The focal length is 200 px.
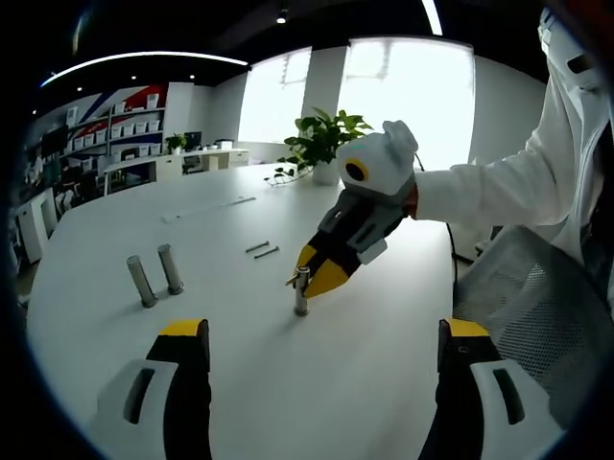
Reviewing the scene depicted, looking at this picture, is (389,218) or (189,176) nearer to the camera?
(389,218)

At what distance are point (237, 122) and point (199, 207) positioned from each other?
14.048 feet

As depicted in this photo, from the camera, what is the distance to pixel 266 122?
10.844ft

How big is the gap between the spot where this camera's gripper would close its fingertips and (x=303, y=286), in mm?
88

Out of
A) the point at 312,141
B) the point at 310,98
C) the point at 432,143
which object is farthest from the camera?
the point at 310,98

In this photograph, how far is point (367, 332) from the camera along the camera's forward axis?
0.212m

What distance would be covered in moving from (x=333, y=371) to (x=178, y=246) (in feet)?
1.076

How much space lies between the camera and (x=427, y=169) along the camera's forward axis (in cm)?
209.9

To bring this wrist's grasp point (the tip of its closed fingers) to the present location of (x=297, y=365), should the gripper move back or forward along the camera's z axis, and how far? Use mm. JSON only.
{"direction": "forward", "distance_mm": 49}

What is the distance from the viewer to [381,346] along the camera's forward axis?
194 millimetres

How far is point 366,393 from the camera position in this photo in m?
0.141

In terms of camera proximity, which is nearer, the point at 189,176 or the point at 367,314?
the point at 367,314

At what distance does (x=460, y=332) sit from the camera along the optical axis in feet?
0.255

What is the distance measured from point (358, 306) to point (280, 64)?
163.71 inches

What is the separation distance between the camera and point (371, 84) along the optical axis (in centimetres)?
208.3

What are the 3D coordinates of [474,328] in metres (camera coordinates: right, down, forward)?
(0.084, 0.052, 0.078)

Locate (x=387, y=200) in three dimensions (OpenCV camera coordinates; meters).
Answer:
(0.070, -0.034, 0.203)

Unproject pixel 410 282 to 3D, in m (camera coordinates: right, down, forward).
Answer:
(0.151, 0.082, 0.310)

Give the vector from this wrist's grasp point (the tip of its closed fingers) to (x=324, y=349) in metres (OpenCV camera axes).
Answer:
(0.001, 0.062, 0.071)

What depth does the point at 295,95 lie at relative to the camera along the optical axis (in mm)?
2797

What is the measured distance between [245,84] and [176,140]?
6.985 feet

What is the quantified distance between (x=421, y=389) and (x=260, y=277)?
25.2 cm

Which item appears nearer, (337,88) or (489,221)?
(489,221)

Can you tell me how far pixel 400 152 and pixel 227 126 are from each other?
499.2 cm

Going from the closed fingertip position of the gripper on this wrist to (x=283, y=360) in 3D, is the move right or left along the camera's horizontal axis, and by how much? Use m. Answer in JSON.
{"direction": "left", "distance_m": 0.039}

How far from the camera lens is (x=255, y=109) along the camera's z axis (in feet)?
11.042

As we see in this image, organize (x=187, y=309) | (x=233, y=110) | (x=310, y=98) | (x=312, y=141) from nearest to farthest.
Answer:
(x=187, y=309) → (x=312, y=141) → (x=310, y=98) → (x=233, y=110)
